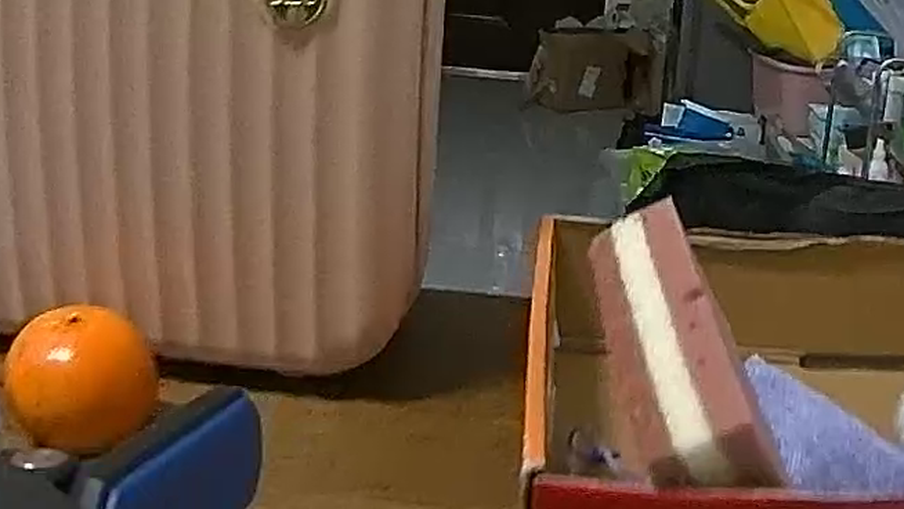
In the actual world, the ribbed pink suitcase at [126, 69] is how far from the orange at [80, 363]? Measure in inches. 4.8 in
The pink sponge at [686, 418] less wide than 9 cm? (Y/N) Y
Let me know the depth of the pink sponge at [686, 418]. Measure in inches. 10.8 in
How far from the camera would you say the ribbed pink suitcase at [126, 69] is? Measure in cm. 39.7 cm
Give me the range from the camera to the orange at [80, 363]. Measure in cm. 35.8 cm
